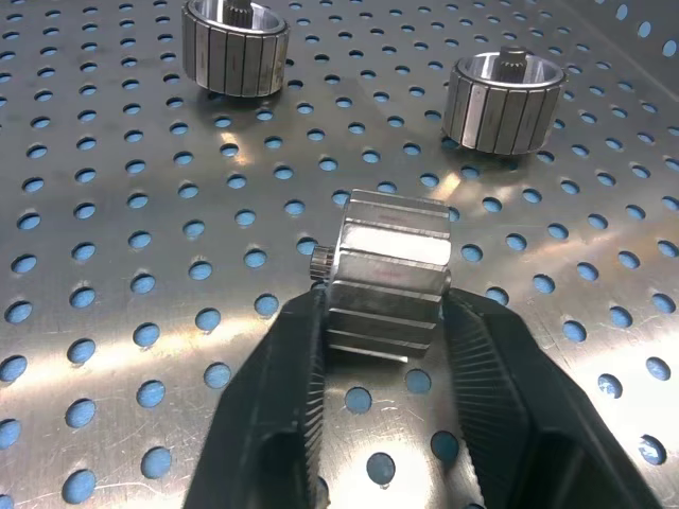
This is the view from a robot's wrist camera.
**Question:** Is the distance from the camera to the spot at (x=467, y=439) smaller than the distance from the camera to the spot at (x=131, y=336)? Reply YES or NO.
**Answer:** YES

**Question:** Is the distance from the camera to the spot at (x=619, y=60) smaller than the distance from the camera to the spot at (x=410, y=369)? Reply YES or NO.
**Answer:** NO

**Question:** Is the distance from the camera to the metal roller at pixel (x=387, y=273) smaller than the distance from the camera to the spot at (x=275, y=183)? Reply YES or NO.
**Answer:** YES

**Question:** Is the distance from the camera to the spot at (x=397, y=241) smaller than the distance from the camera to the spot at (x=392, y=65)? Reply YES or NO.
**Answer:** YES

**Question:** How far is it from the spot at (x=131, y=336) over to the metal roller at pixel (x=387, y=273)?
**Answer:** Roughly 72 millimetres

**Question:** What's the as-the-crow-flies distance from the spot at (x=619, y=60) to the spot at (x=397, y=241)?
**Answer:** Roughly 222 millimetres

